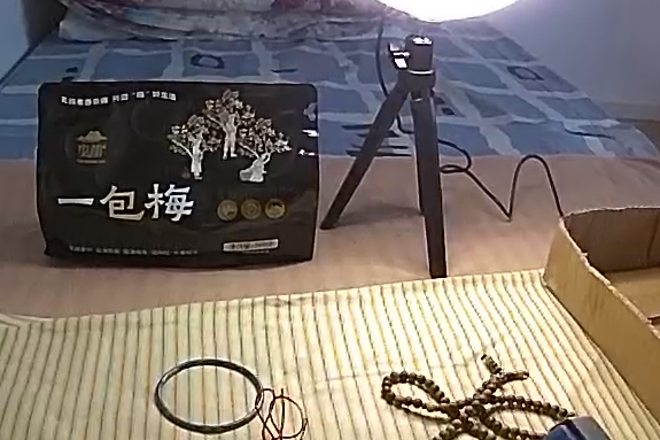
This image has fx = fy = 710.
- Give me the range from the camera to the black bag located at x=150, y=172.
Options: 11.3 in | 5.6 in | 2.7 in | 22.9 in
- 22.9 in
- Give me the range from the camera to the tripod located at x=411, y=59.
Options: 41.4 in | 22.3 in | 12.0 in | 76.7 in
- 22.3 in
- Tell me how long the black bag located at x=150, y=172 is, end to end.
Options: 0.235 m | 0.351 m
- 0.235 m
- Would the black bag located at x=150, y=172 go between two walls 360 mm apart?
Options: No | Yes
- Yes
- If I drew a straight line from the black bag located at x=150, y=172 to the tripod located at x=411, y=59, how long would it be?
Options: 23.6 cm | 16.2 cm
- 23.6 cm
